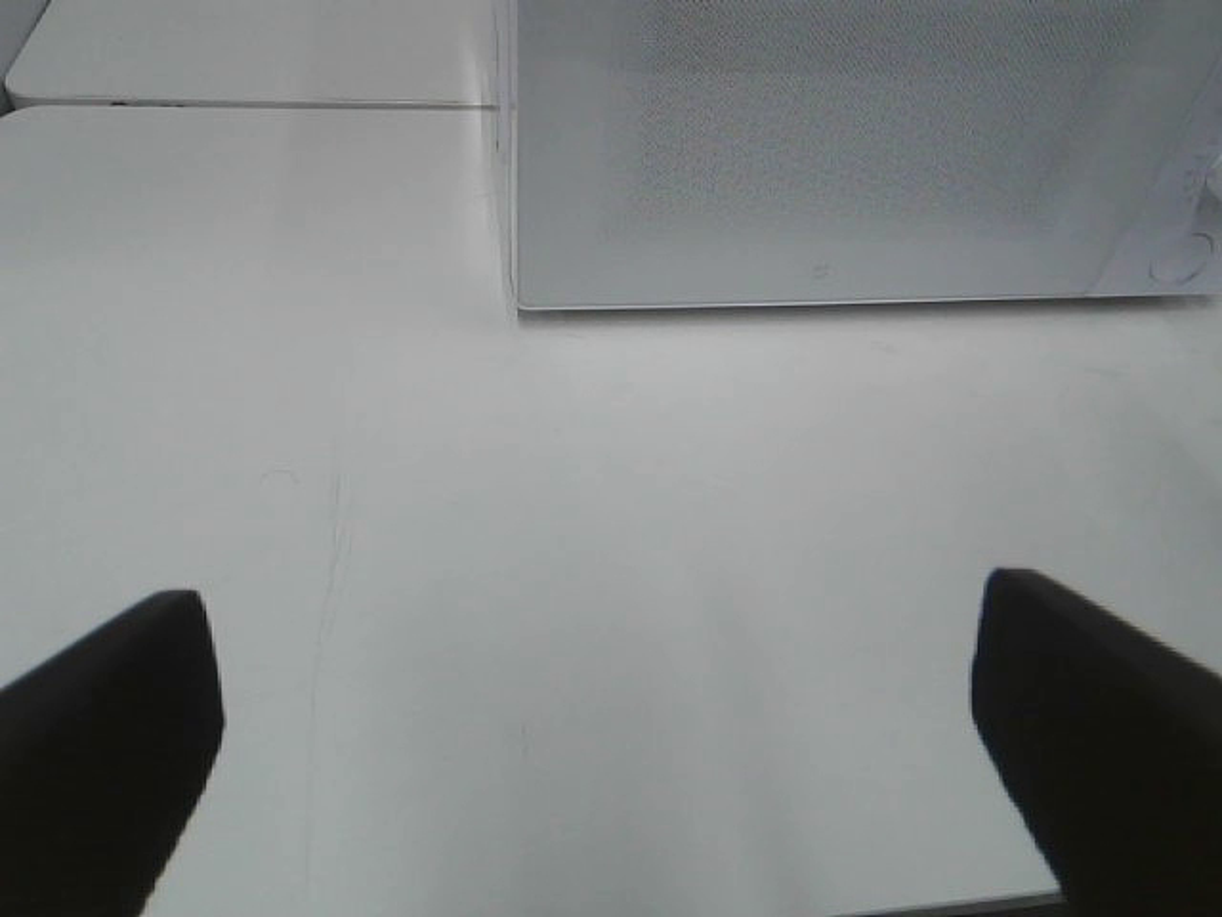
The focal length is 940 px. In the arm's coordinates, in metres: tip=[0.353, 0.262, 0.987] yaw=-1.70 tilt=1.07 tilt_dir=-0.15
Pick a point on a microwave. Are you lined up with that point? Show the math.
Microwave: at (841, 153)
Going straight down, the gripper lands: below the image
Offset right in the image ≈ 0.129 m
Offset up in the image ≈ 0.362 m
Image right, in the arm's axes = (cos(yaw), sin(yaw)) = (cos(-1.70), sin(-1.70)) = (-0.129, -0.992)
Image up, in the arm's axes = (-sin(yaw), cos(yaw)) = (0.992, -0.129)
Move = offset right × image right + offset up × image up = 0.129 × (-0.129, -0.992) + 0.362 × (0.992, -0.129) = (0.342, -0.175) m
Target = tip + move = (0.353, 0.262) + (0.342, -0.175) = (0.695, 0.087) m
Distance to move = √(0.342² + (-0.175)²) = 0.384 m
Lined up (within 0.02 m)? 0.384 ≥ 0.02, so no
